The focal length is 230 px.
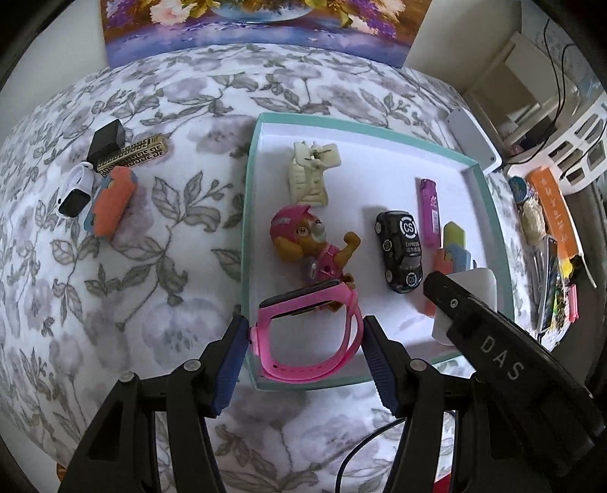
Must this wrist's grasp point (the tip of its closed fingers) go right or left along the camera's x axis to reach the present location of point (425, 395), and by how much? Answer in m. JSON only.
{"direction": "right", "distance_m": 0.040}

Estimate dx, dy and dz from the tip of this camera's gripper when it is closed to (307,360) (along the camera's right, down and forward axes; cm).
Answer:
(0.4, 4.0, 3.3)

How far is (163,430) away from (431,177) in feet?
1.220

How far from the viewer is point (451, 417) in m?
0.170

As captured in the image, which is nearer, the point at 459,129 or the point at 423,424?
the point at 423,424

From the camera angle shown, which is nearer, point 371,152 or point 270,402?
point 270,402

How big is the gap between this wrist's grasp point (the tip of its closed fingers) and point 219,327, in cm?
6.9

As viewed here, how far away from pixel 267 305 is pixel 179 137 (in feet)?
0.663

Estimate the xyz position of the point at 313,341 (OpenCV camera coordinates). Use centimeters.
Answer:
(0.9, 6.1, 16.8)

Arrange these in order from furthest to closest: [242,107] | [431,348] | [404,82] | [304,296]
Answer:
[404,82] > [242,107] > [431,348] > [304,296]

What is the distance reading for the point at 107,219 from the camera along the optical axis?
5.61 inches

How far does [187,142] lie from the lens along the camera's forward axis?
0.191m

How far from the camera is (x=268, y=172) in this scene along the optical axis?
0.195 meters

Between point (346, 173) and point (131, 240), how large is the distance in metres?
0.206

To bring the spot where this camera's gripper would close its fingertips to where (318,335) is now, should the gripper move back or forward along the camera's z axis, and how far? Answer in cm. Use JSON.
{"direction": "forward", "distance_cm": 3.9}

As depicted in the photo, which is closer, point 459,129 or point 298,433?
point 298,433

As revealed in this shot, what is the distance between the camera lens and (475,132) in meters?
0.237

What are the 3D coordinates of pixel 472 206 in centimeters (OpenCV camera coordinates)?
(22.0, -7.0, 23.8)

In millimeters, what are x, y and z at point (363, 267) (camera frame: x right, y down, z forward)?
(50, 6, 188)

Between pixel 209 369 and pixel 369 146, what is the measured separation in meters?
0.245

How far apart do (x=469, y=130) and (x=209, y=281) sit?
0.398 metres

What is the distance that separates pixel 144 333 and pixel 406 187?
0.279 m

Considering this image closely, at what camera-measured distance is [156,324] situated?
0.150 metres

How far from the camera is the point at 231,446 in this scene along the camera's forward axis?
135 mm

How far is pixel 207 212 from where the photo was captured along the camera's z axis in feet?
0.587

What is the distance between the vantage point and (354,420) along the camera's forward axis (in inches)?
6.20

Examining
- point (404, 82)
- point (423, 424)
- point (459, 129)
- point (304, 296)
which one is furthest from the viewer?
point (404, 82)
